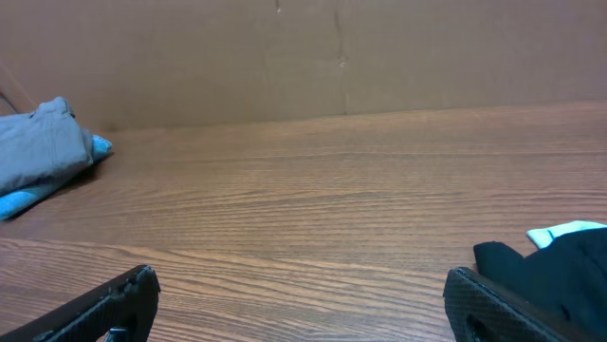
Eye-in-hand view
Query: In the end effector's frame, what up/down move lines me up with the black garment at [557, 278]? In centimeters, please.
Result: It's 10.5 centimetres down in the gripper's frame.
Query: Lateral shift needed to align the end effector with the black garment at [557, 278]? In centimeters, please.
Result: Something like 20.0 centimetres to the right.
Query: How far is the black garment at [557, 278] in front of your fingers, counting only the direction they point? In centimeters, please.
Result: 11.1 centimetres more.
